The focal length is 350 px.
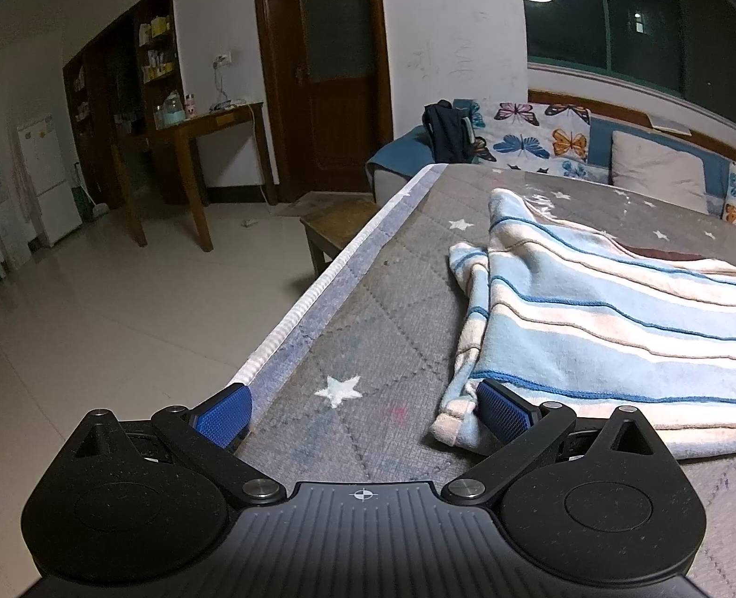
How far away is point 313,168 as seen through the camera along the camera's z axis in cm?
252.8

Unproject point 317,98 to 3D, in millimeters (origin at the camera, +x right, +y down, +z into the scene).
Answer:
(-354, -1437, 2200)

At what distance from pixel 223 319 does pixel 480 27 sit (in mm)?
1984

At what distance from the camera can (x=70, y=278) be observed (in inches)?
76.17

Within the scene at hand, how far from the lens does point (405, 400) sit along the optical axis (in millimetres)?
168

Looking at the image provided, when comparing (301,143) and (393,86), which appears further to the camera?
(301,143)

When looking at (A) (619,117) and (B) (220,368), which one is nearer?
(B) (220,368)

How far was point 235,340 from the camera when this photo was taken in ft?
4.217

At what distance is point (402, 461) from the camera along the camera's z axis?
13.9 cm

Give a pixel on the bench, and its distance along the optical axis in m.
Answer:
(389, 333), 0.210 m

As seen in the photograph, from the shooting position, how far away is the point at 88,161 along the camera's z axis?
3023mm

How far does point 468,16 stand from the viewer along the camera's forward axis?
1.390 meters

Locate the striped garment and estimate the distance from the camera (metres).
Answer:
[599, 323], 0.169 metres

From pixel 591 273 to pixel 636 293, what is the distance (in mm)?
39

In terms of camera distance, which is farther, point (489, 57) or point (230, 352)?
point (489, 57)

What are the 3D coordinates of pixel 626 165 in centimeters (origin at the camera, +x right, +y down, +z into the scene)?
(127.8, -66.6, 129.0)

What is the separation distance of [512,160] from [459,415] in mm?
1590

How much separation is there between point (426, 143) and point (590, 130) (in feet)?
2.999

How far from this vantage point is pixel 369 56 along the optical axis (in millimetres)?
1898
